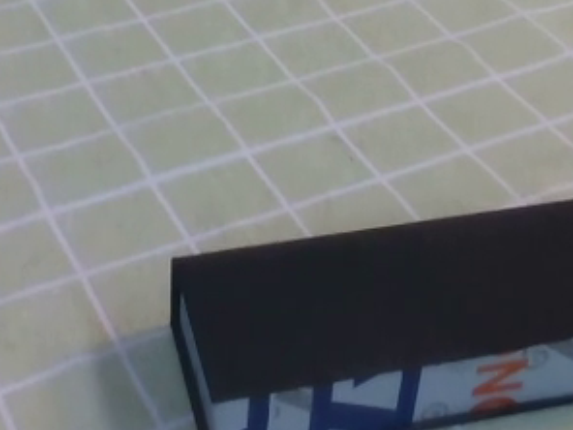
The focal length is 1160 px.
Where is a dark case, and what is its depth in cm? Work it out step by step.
Pixel: (341, 337)
Edges: (384, 230), (414, 429)
Size in the image = sqrt((414 - 384)^2 + (429 - 230)^2) = 201 px
Real size ≈ 7.3 cm
Depth = focal length * real size / size in the image = 1160 * 7.3 / 201 = 42.1 cm
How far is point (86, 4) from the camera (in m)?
0.63
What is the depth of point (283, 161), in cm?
53.3
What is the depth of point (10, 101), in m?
0.56
